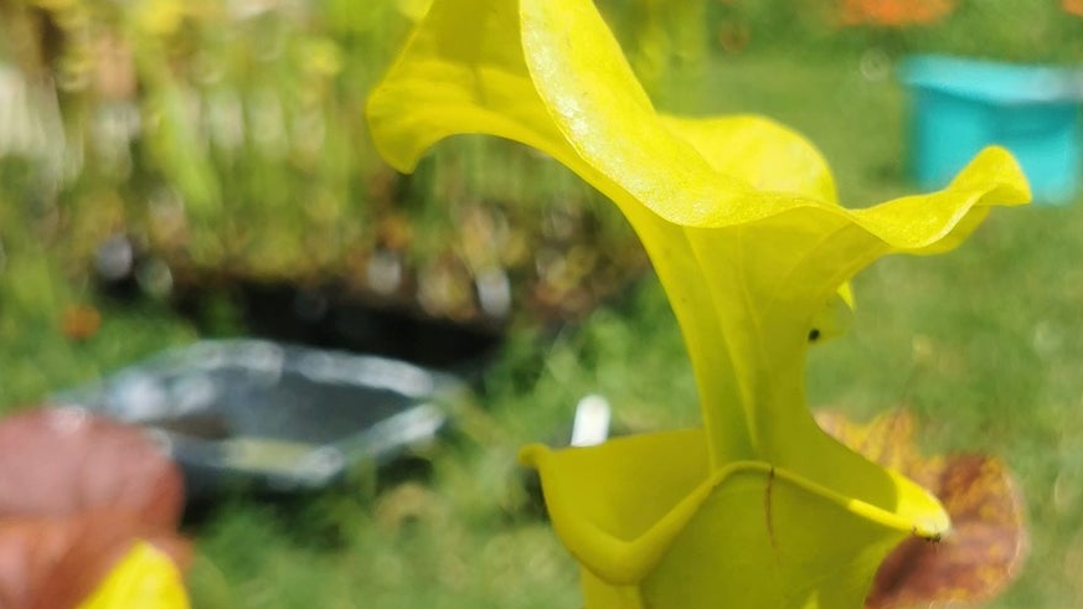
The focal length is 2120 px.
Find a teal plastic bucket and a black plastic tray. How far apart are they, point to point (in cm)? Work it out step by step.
Teal plastic bucket: at (999, 119), depth ≈ 433.6 cm
Black plastic tray: at (272, 413), depth ≈ 274.1 cm
Offset in the image plane ≈ 125.4 cm
Depth offset = 433.6 - 274.1 = 159.5 cm
Straight-line distance = sqrt(offset in the image plane^2 + depth offset^2) = sqrt(125.4^2 + 159.5^2) = 202.9 cm
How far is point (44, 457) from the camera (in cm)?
91.8
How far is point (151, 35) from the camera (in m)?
3.05
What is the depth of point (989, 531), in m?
0.84
